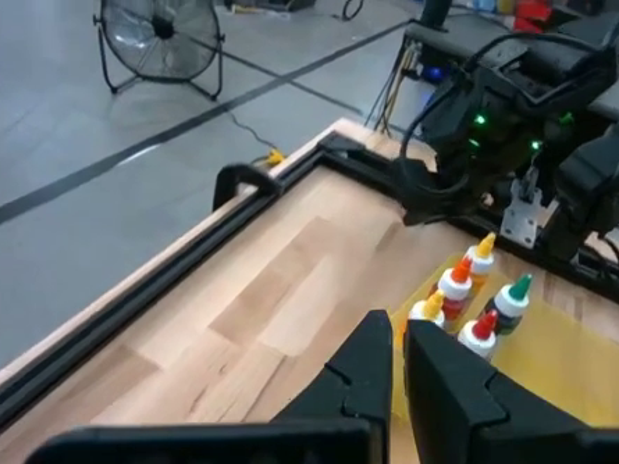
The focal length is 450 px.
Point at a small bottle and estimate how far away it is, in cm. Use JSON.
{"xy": [483, 335], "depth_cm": 35.4}
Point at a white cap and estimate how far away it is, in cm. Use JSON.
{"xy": [455, 289], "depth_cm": 39.7}
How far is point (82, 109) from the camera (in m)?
2.156
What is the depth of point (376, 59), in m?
3.798
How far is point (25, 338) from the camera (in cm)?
125.4
